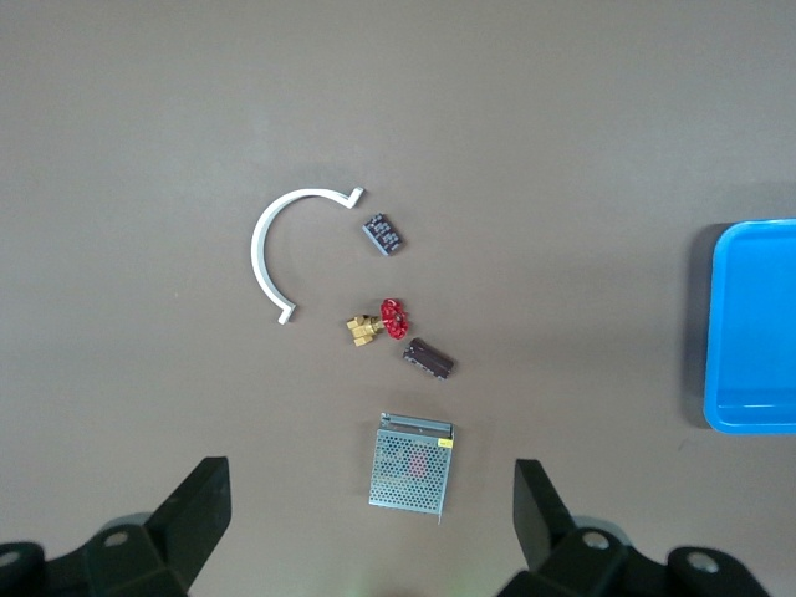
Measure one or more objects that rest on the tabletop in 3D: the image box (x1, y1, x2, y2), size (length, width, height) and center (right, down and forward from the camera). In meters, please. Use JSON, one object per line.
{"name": "brass valve", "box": [347, 298, 409, 346], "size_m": [0.074, 0.047, 0.046], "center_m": [-0.025, 0.032, 0.613]}
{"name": "white curved handle", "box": [251, 187, 364, 325], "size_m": [0.197, 0.095, 0.024], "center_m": [-0.133, -0.076, 0.614]}
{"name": "metal power supply", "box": [369, 413, 454, 520], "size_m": [0.122, 0.099, 0.036], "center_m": [0.018, 0.222, 0.647]}

